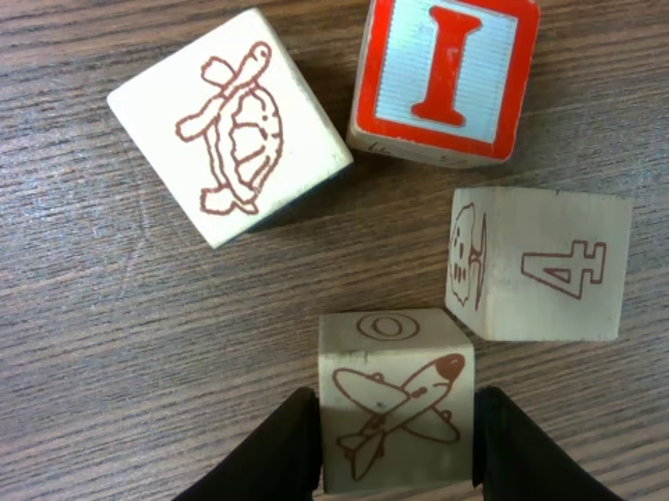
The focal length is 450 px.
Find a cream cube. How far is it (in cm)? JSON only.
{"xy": [538, 238], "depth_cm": 8.7}
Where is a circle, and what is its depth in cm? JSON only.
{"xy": [383, 326], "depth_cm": 10.2}
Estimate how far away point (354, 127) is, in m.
0.08
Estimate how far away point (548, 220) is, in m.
0.09
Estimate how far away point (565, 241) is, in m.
0.09
